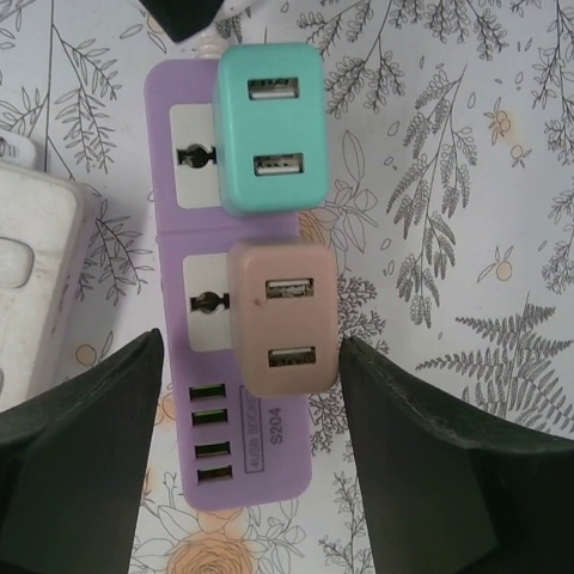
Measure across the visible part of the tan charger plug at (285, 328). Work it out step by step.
Physical size: about 4.1 cm
Edge pixels: (280, 240), (289, 394)
Size in pixels = sqrt((289 - 280)^2 + (394 - 240)^2) = 154 px
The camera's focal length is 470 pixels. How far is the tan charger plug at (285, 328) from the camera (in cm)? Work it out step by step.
Depth = focal length * physical size / size in pixels = 470 * 4.1 / 154 = 12.5 cm
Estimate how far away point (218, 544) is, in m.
0.21
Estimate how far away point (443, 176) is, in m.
0.20
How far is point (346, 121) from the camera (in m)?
0.19
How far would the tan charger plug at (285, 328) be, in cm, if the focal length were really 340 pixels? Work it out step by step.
Depth = focal length * physical size / size in pixels = 340 * 4.1 / 154 = 9.1 cm
